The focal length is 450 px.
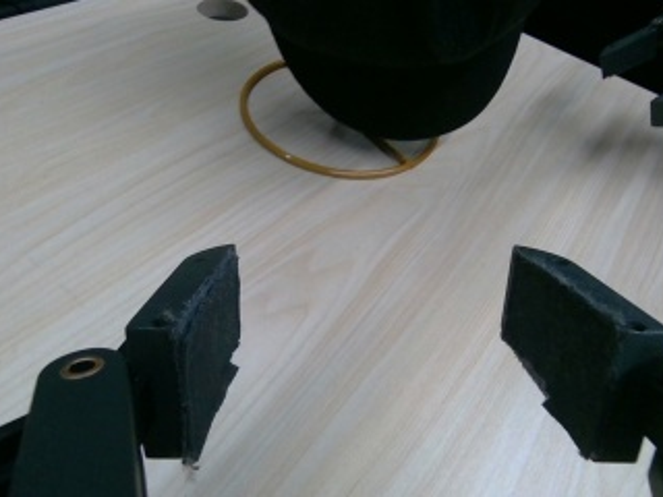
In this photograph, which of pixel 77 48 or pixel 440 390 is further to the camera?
pixel 77 48

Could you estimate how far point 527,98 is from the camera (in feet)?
1.406

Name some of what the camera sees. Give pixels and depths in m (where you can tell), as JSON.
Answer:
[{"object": "hat", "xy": [396, 52], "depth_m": 0.229}, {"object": "ring", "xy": [309, 160]}]

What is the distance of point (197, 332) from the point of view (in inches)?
2.93

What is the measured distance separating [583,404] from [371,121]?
247 mm

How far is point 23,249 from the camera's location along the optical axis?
0.791ft

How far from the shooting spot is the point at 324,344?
0.233 m

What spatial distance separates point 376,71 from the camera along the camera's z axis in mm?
266

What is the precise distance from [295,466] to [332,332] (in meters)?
0.069

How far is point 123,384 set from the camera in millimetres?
62

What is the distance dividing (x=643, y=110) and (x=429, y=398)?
405mm

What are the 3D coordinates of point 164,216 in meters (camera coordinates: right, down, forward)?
(-0.100, -0.019, 0.270)

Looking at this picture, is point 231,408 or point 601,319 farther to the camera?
point 231,408

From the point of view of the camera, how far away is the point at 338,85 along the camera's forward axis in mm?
281

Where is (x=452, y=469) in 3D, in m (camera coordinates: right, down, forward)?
(0.055, 0.100, 0.203)

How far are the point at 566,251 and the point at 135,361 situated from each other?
0.993 ft

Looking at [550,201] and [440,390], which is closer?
[440,390]

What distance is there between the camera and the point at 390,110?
288mm
